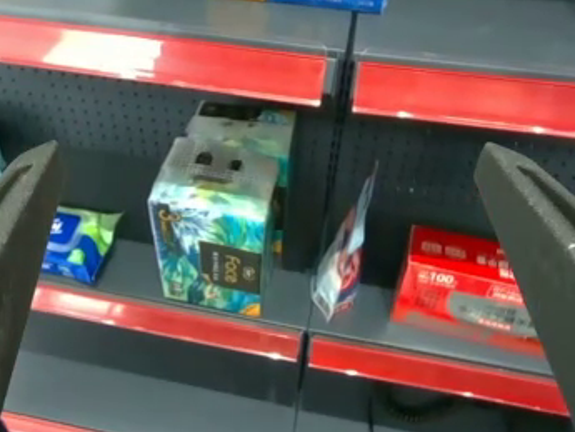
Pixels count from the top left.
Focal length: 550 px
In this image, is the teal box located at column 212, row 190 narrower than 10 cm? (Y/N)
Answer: N.
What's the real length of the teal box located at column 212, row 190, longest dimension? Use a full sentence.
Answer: The span of the teal box located at column 212, row 190 along its longest direction is 21.2 cm.
